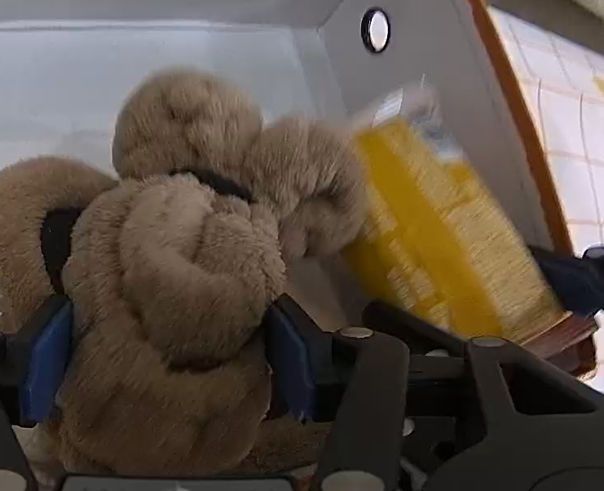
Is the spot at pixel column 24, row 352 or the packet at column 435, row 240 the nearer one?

the spot at pixel column 24, row 352

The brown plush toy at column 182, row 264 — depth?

roughly 13.3 cm

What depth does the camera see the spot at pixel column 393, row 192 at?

roughly 20.6 cm

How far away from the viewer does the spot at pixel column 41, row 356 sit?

roughly 10.4 cm

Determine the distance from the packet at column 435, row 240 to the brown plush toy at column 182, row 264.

roughly 9.5 cm

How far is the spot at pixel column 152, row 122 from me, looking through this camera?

roughly 16.2 cm

